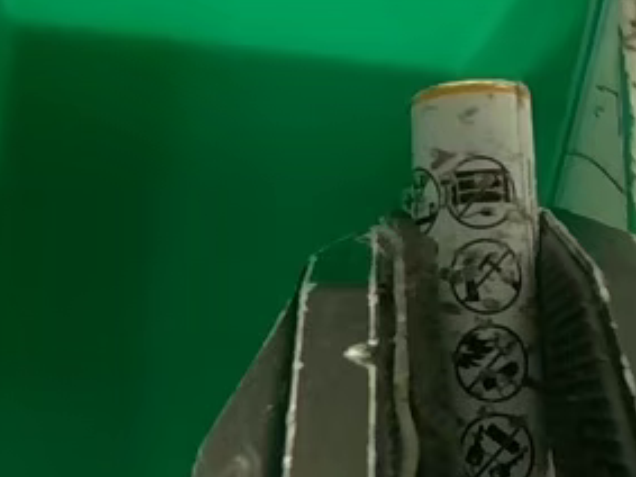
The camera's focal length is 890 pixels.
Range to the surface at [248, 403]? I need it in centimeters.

6.8 centimeters

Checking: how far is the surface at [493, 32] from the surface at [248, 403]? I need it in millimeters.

114 millimeters

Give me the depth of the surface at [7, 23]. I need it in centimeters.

16.4 centimeters

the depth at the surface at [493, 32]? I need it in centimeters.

16.3 centimeters

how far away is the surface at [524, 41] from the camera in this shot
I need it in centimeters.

15.6 centimeters

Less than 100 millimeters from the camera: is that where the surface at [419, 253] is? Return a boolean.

true

